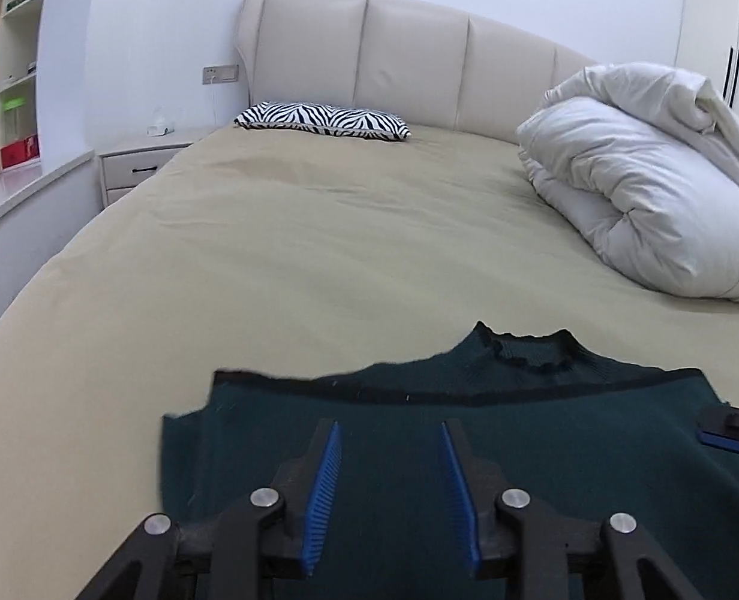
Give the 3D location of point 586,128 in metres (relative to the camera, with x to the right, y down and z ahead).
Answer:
(0.385, -0.321, 0.527)

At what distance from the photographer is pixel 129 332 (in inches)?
9.87

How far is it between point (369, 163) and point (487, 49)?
103.5 cm

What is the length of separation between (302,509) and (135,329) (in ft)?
0.836

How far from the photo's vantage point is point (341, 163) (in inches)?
29.06

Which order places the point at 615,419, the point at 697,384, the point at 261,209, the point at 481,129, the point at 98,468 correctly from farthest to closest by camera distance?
1. the point at 481,129
2. the point at 261,209
3. the point at 697,384
4. the point at 615,419
5. the point at 98,468

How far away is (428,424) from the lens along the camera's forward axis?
20.7cm

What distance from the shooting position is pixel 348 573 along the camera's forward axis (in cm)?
12.8

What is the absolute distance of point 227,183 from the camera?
0.568 m

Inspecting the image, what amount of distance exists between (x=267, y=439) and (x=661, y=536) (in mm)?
252

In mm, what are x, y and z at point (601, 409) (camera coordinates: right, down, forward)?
(179, 81, 234)

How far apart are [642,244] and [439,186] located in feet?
1.311

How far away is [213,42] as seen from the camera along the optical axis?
1.298 metres

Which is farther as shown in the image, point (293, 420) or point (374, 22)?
point (374, 22)

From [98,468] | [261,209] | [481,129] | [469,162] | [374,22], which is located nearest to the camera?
[98,468]

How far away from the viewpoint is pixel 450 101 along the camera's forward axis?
1.365 m

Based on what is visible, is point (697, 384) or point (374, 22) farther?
point (374, 22)

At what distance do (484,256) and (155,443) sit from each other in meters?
0.407

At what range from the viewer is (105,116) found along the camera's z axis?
1215 millimetres

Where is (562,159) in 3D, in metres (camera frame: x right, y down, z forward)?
(0.365, -0.278, 0.599)

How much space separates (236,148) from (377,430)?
81.1cm

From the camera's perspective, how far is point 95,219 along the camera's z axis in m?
0.431
